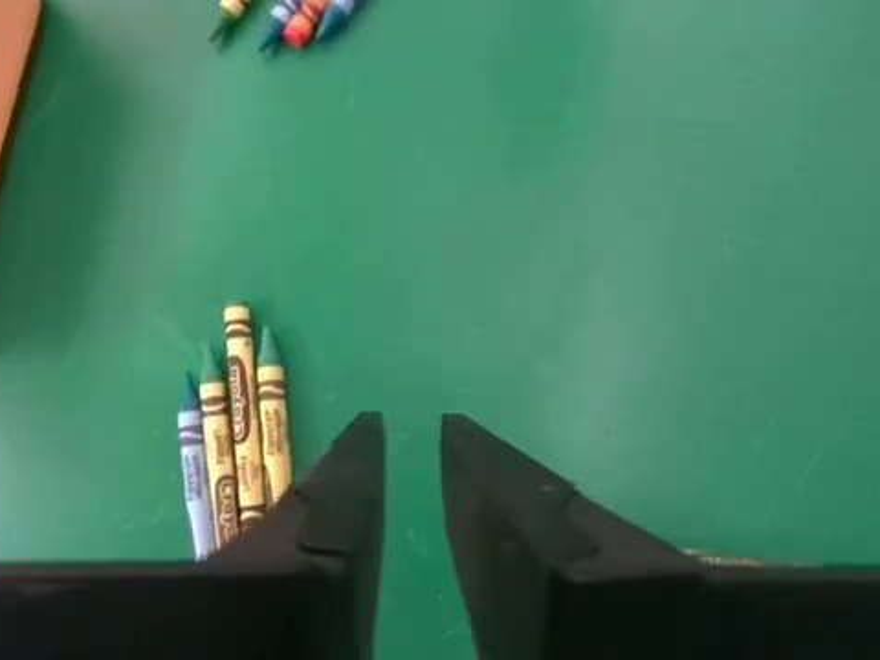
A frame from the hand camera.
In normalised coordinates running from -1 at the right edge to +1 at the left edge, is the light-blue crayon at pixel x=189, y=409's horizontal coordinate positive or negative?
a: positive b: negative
a
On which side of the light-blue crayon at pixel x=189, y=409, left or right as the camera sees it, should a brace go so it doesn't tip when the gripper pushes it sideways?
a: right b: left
b
